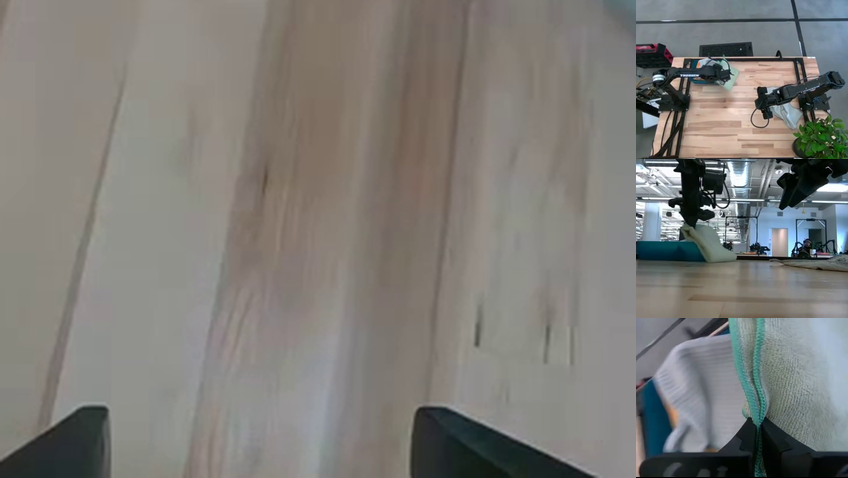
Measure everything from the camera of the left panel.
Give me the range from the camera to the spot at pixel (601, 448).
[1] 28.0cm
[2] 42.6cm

1

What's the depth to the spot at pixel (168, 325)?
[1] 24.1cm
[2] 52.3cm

1

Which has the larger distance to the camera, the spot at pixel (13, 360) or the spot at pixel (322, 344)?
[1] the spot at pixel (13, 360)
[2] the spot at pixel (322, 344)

2

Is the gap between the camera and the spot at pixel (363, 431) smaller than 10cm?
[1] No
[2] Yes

1

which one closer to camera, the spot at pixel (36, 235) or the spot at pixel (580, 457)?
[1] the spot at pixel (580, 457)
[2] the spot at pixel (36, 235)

2

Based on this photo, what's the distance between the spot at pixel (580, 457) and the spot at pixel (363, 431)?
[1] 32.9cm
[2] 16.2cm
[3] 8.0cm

3

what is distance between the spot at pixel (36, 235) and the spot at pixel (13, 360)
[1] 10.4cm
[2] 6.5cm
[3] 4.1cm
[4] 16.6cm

3

